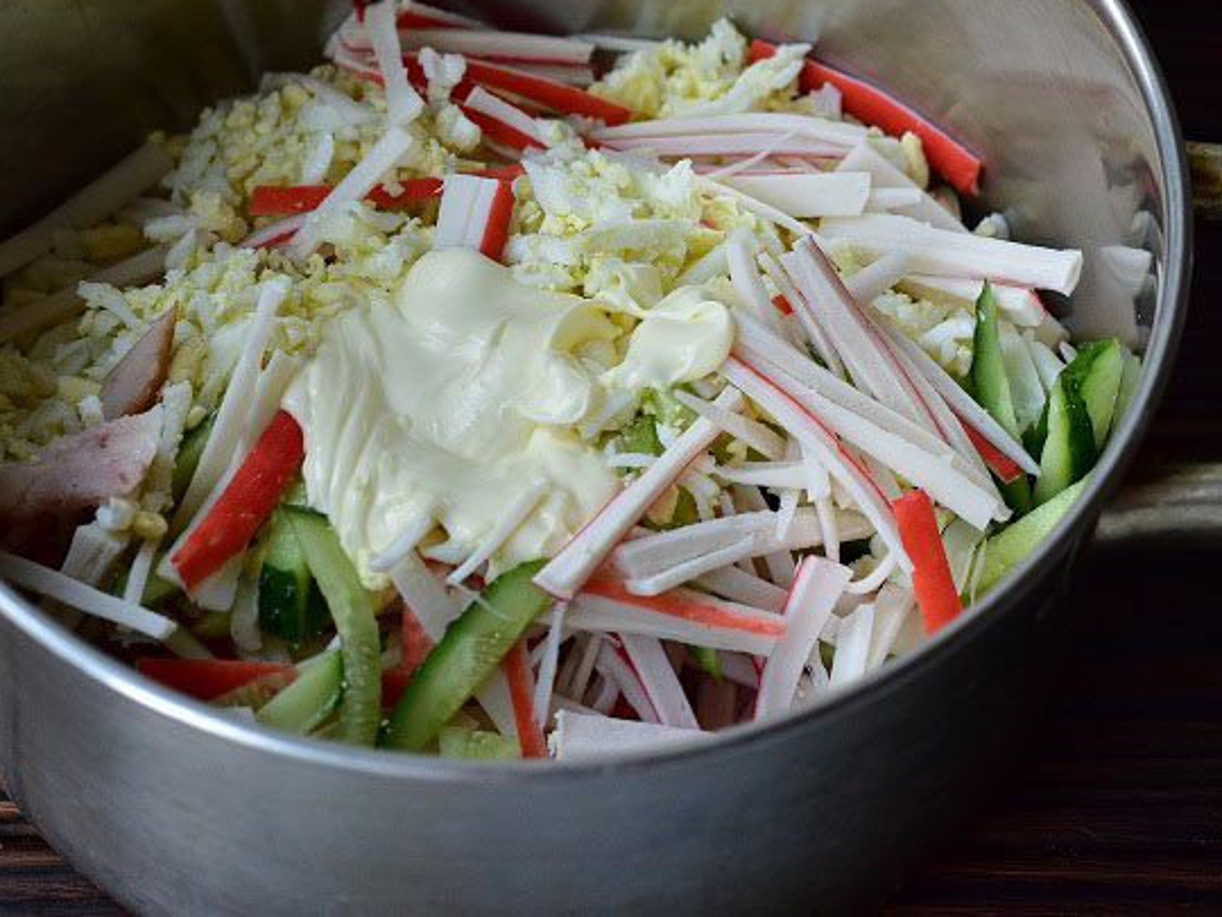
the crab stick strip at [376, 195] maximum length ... 46 millimetres
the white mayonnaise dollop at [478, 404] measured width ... 68 millimetres
